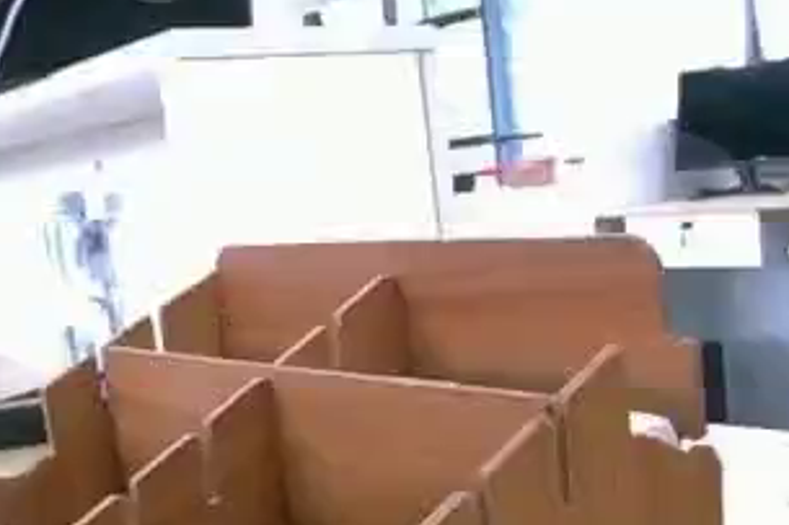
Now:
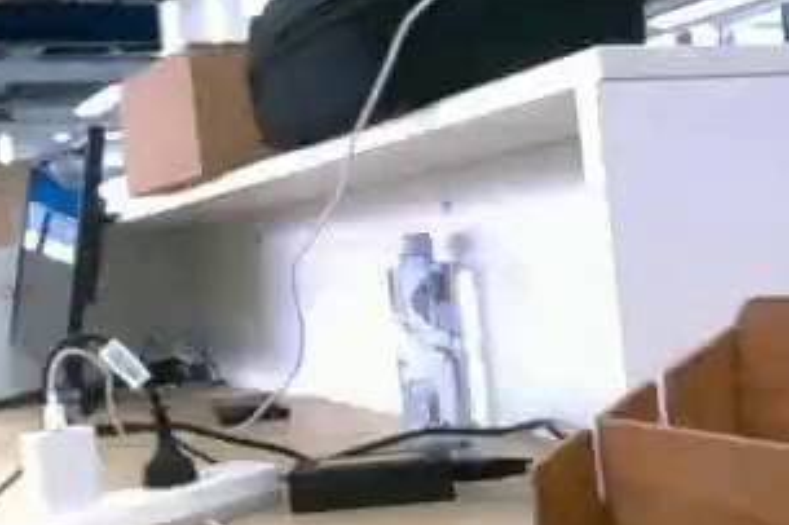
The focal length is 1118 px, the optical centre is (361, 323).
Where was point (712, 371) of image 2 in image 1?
[199, 306]
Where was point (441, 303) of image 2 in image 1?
[95, 257]
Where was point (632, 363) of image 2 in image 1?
hidden
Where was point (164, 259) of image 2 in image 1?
out of view
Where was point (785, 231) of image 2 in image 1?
[350, 189]
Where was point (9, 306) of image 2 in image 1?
out of view
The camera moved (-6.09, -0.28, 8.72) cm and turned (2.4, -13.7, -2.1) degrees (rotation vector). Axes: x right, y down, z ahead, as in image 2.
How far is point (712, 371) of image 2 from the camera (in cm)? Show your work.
In image 1: (199, 306)
Lens distortion: small
Corrected for the turn = (199, 306) rotated by (-2.4, 13.7, 2.1) degrees = (468, 352)
Disparity in x = 468 - 712 = -244 px
Pixels from centre = 468 - 361 = 107 px
Depth = (focal length * move right - pixels from centre * move ahead) / disparity = (1118 * (-6.09) - 107 * 8.72) / (-244) = (-6808.62 - 933.04) / (-244) = -7741.66 / (-244) = 31.7 cm
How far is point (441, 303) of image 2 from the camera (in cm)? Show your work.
In image 1: (95, 257)
Lens distortion: small
Corrected for the turn = (95, 257) rotated by (-2.4, 13.7, 2.1) degrees = (369, 301)
Disparity in x = 369 - 441 = -72 px
Pixels from centre = 369 - 361 = 8 px
Depth = (focal length * move right - pixels from centre * move ahead) / disparity = (1118 * (-6.09) - 8 * 8.72) / (-72) = (-6808.62 - 69.76) / (-72) = -6878.38 / (-72) = 95.5 cm
